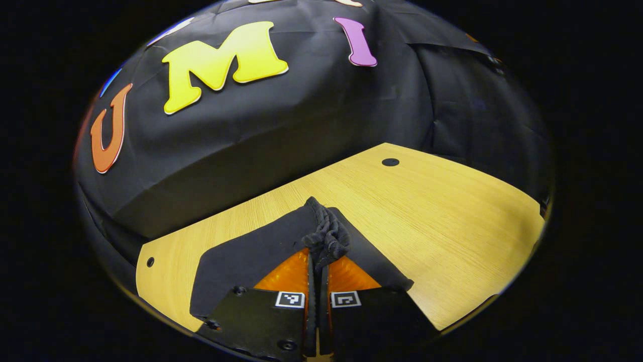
[INFO] closer one (the spot at pixel (203, 128), the spot at pixel (400, 87)): the spot at pixel (203, 128)
[INFO] distance from the spot at pixel (203, 128) to the wooden table near (426, 211): 20.6 inches
[INFO] the wooden table near (426, 211) depth (from camera): 8.9 inches
[INFO] spatial distance the spot at pixel (339, 196) to the spot at pixel (214, 108): 15.3 inches
[INFO] nearest pick (the spot at pixel (417, 88), the spot at pixel (422, 272)): the spot at pixel (422, 272)
